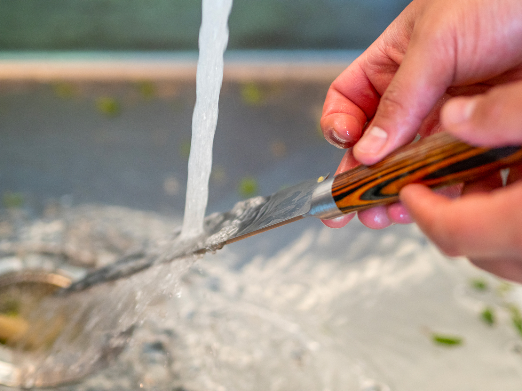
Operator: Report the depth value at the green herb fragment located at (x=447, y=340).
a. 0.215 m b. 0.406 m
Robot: a
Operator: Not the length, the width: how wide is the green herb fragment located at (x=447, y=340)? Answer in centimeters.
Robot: 0.4 cm
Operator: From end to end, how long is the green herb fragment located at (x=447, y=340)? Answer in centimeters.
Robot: 1.3 cm
